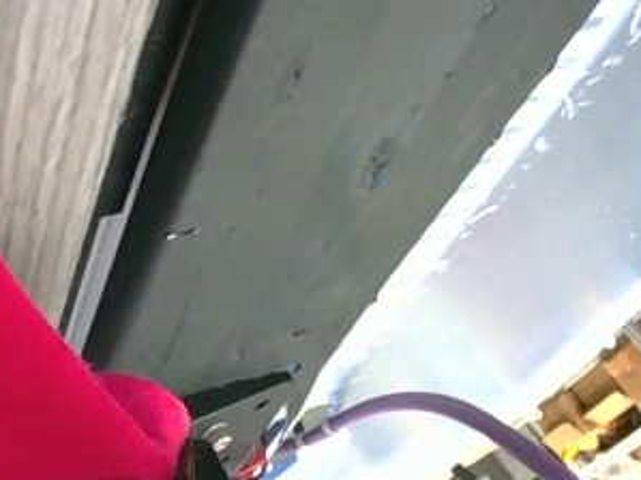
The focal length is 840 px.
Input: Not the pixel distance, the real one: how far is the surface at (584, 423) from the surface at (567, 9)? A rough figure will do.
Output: 384 cm.
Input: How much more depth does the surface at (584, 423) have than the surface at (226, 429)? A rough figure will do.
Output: 352 cm.
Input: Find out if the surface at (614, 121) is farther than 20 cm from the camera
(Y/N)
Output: Y.
